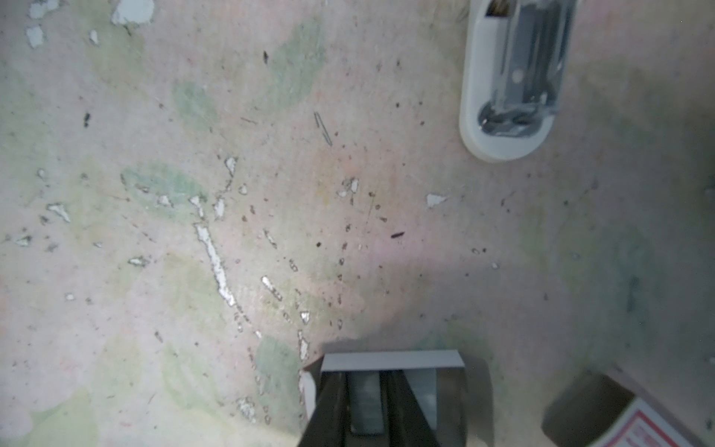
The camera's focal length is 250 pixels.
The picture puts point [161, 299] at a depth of 10.3 cm.
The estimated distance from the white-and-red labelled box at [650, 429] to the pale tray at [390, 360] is 8.5 cm.
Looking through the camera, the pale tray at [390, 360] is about 9.3 cm away.
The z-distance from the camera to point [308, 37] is 8.9 cm.
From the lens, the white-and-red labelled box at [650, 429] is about 8.0 cm away.
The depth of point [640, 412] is 8.0 cm.
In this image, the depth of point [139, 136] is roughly 9.6 cm.
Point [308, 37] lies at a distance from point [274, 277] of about 8.3 cm.
